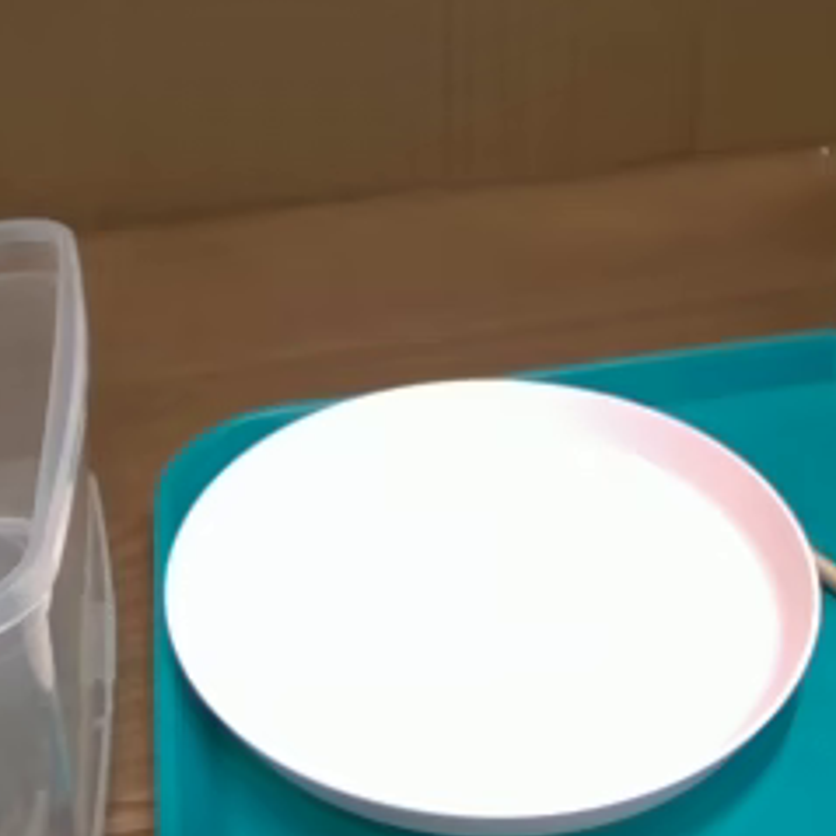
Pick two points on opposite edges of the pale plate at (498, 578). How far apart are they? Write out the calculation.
Real span ≈ 18.0 cm
Edges: (166, 608), (820, 608)
Apparent span = 820 − 166 = 654 px
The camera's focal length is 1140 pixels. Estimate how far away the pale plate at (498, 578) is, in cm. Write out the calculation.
Depth = focal length × real span ÷ apparent span = 1140 × 18.0 ÷ 654 = 31.4 cm
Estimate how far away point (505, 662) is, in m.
0.317
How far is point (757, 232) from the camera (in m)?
0.567
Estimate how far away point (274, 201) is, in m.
0.617
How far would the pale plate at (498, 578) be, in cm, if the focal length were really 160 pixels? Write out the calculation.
Depth = focal length × real span ÷ apparent span = 160 × 18.0 ÷ 654 = 4.4 cm
